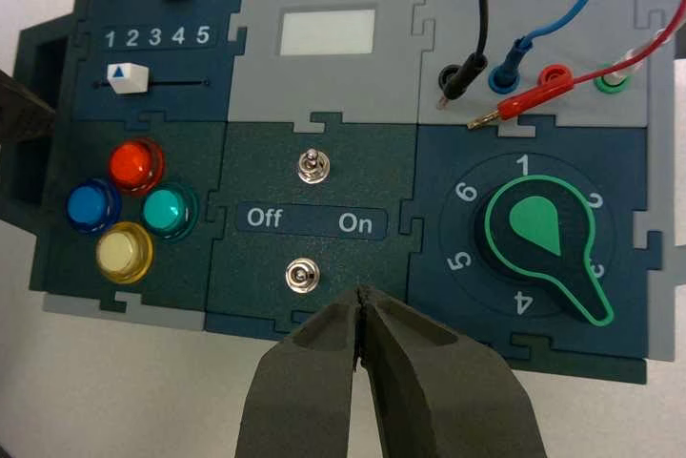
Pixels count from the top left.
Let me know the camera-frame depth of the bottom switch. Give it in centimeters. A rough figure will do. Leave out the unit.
20
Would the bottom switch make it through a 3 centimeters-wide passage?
Yes.
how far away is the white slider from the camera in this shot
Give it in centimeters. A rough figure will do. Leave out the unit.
21
